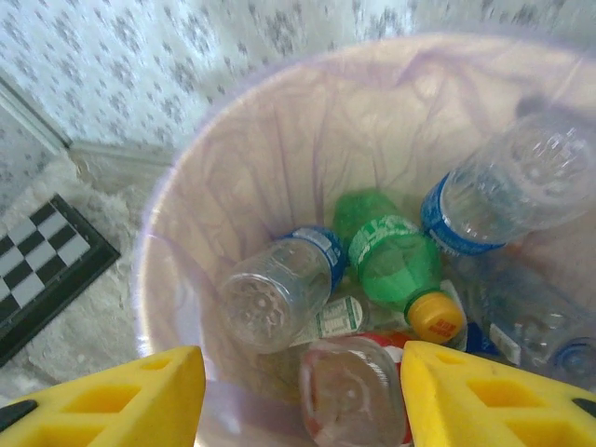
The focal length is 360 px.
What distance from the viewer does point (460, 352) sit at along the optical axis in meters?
0.083

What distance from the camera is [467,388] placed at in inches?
2.62

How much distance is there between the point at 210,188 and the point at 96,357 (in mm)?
393

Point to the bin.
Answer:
(176, 186)

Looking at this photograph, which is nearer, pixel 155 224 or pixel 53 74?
pixel 155 224

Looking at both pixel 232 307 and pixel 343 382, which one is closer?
pixel 343 382

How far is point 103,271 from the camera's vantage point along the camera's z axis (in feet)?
1.841

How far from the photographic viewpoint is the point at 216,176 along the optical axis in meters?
0.230

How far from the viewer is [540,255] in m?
0.267

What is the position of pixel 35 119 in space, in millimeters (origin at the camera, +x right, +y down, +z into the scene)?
(-544, -216, 744)

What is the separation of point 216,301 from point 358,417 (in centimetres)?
11.0

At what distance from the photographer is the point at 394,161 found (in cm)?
30.5

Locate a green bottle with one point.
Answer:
[392,261]

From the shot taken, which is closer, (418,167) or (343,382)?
(343,382)

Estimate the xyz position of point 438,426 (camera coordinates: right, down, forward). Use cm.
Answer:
(2.7, 4.0, 7.1)

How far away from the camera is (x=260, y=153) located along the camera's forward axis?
254mm

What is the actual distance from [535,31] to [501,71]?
160 millimetres

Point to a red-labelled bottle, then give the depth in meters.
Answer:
(353, 391), 0.181 meters

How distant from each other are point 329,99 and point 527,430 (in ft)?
0.754

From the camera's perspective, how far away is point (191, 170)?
0.212m
